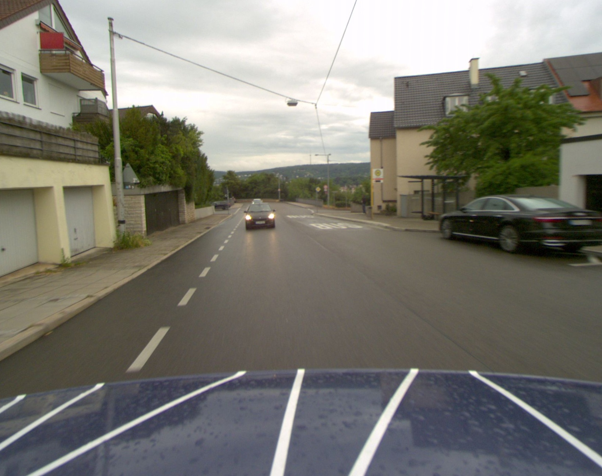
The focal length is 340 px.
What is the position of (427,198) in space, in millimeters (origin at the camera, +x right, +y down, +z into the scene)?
(7710, -2471, 20251)

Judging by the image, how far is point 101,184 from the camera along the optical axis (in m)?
11.5

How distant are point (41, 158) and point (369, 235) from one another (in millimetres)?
11125

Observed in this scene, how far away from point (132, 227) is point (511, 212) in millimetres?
14760

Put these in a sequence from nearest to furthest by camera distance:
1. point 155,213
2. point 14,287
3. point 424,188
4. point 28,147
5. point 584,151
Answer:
point 14,287, point 28,147, point 584,151, point 155,213, point 424,188

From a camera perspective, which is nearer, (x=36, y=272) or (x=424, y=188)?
(x=36, y=272)

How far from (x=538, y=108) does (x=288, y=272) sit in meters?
15.2

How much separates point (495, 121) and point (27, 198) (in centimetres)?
1770

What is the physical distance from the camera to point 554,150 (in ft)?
53.6

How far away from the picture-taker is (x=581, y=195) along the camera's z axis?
11191 millimetres

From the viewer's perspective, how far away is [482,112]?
56.5 ft

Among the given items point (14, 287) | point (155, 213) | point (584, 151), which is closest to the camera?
point (14, 287)

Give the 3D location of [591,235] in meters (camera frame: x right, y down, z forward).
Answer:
(6.48, -0.08, 7.50)

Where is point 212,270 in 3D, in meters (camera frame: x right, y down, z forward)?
(-2.22, 0.77, 8.53)

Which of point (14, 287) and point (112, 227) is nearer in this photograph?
point (14, 287)

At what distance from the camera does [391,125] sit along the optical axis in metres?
29.9

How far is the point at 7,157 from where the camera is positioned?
24.3 ft

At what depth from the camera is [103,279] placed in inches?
314

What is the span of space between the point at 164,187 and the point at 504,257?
17.0 m

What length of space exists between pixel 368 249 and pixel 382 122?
77.6ft

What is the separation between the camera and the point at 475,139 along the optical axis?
19051 mm

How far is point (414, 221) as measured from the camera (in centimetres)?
1982

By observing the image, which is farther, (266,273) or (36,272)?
(36,272)
